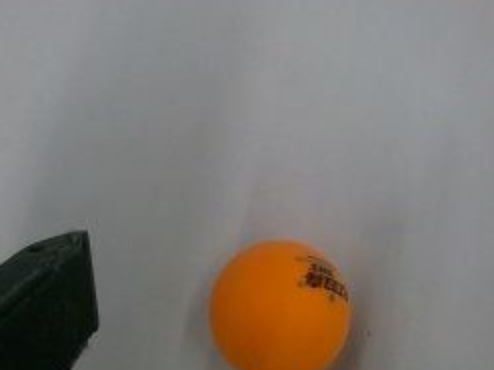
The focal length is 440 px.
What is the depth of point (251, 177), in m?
0.16
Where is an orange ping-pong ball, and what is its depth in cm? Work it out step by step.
Position in the image: (279, 311)
Edge pixels: (211, 313), (351, 313)
Apparent size = 351 − 211 = 140 px
Real size ≈ 3.9 cm
Distance = focal length × real size ÷ apparent size = 440 × 3.9 ÷ 140 = 12.3 cm
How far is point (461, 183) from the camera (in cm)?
15.1
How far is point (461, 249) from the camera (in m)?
0.15
